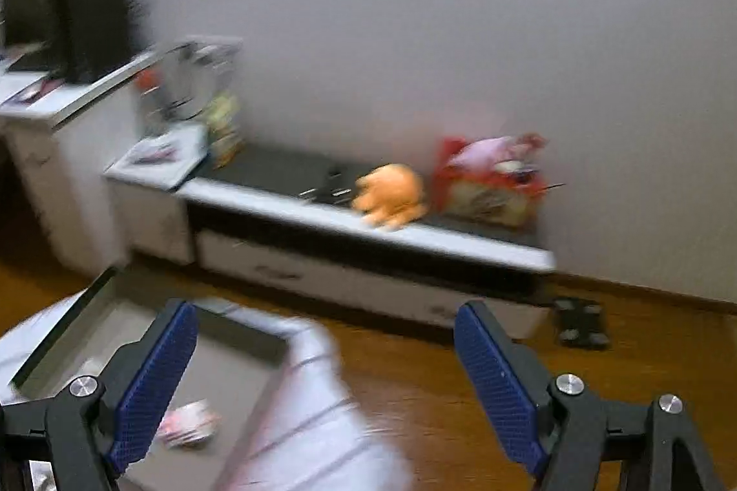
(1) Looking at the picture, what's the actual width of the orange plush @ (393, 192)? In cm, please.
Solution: 19.8 centimetres
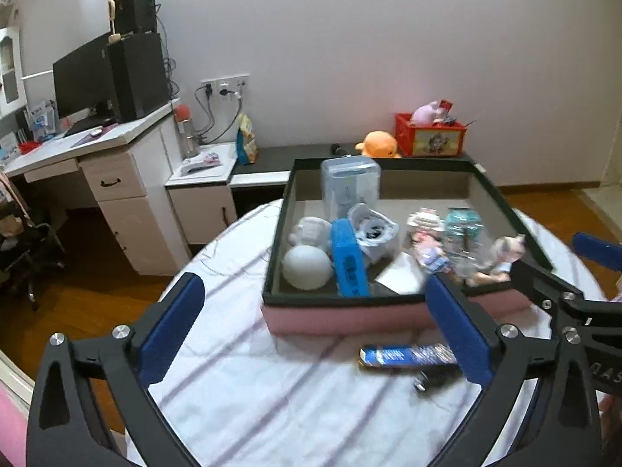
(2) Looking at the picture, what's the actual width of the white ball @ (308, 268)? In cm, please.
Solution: 4.7 centimetres
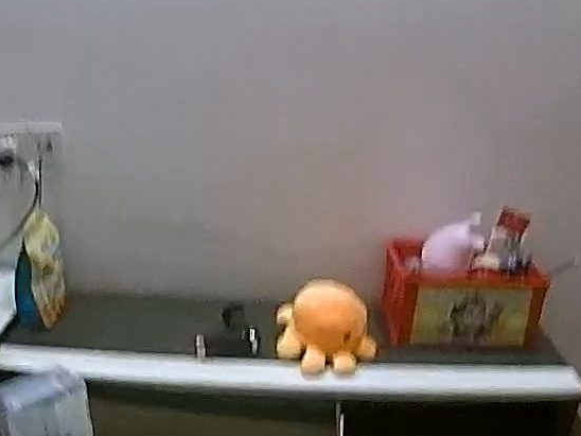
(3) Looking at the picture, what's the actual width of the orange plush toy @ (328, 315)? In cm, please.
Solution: 15.9 centimetres
